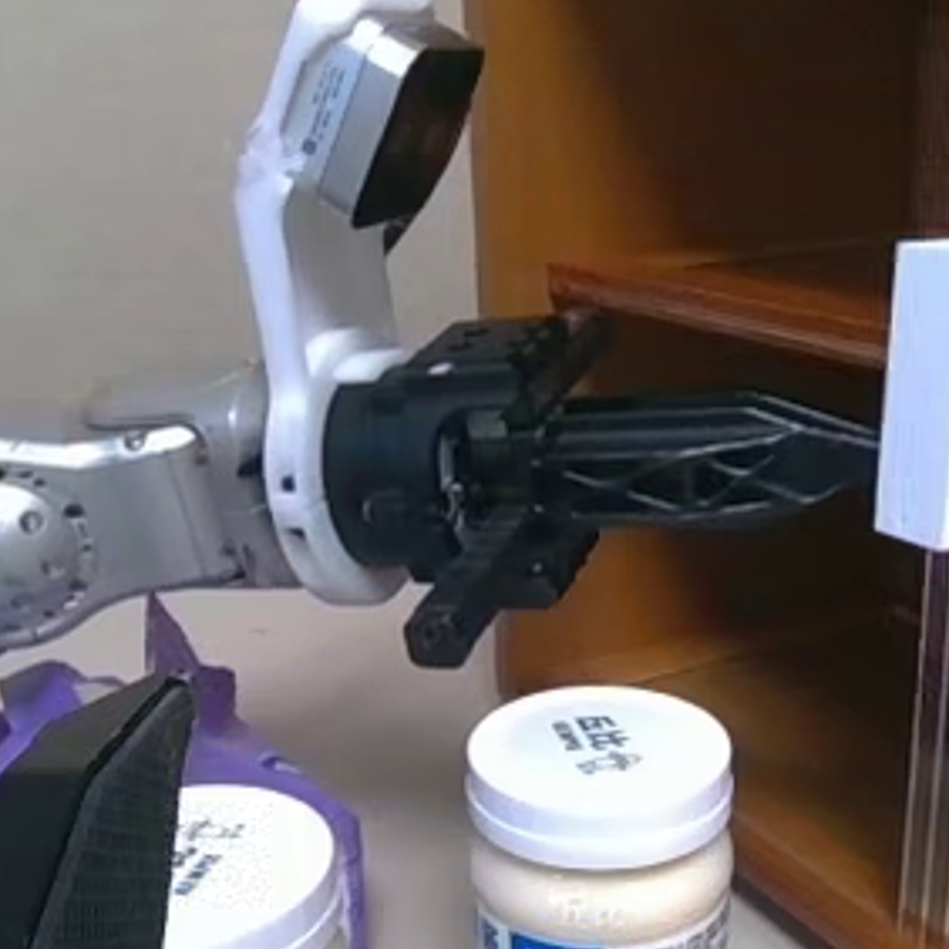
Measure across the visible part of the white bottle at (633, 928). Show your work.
Real size ≈ 5.2 cm
Opposite edges: (479, 928), (725, 928)
Size in the image = 725 - 479 = 246 px
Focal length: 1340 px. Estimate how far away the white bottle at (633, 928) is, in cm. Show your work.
Depth = focal length · real size / size in the image = 1340 · 5.2 / 246 = 28.3 cm
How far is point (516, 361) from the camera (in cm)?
28.3
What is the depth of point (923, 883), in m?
0.32
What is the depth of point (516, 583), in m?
0.28
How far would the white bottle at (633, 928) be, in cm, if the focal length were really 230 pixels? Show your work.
Depth = focal length · real size / size in the image = 230 · 5.2 / 246 = 4.9 cm
